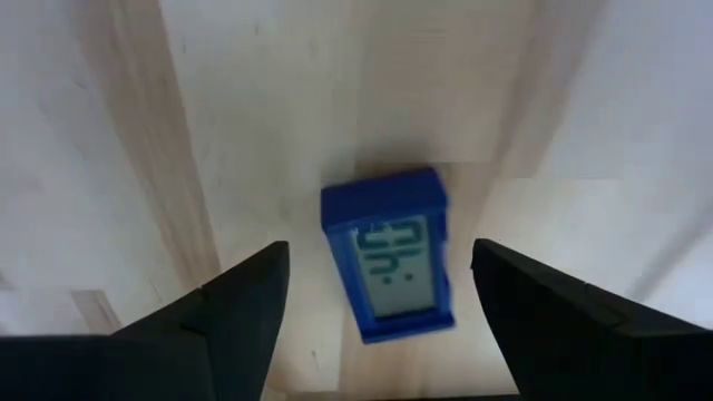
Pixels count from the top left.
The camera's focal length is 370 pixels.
| the small blue clock at pixel <392, 267> camera range (mm) | 113 |
| estimated width of the small blue clock at pixel <392, 267> (mm) | 33 |
